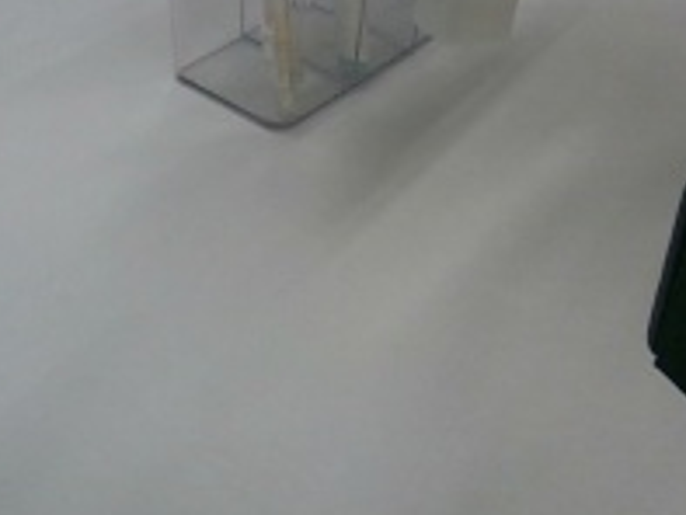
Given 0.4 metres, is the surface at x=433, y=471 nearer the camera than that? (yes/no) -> yes
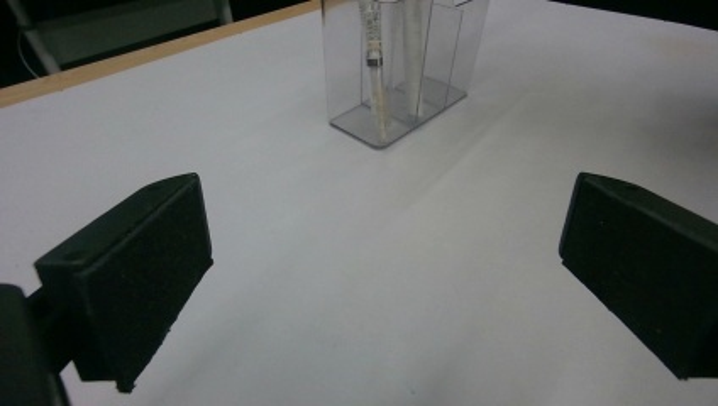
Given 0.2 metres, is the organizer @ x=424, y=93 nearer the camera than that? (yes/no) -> no
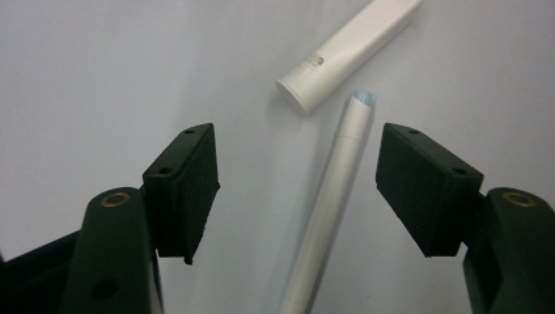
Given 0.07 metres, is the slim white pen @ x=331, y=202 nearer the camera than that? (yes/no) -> no
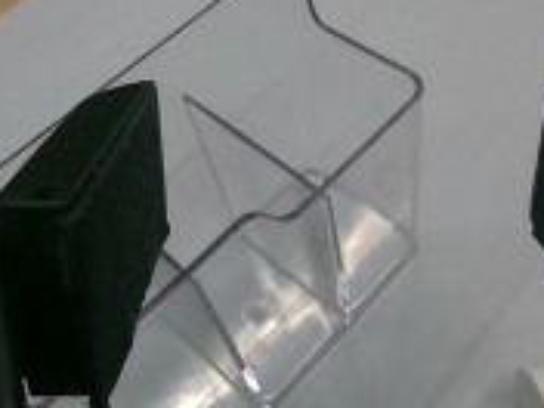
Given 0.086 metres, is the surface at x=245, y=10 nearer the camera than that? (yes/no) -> no
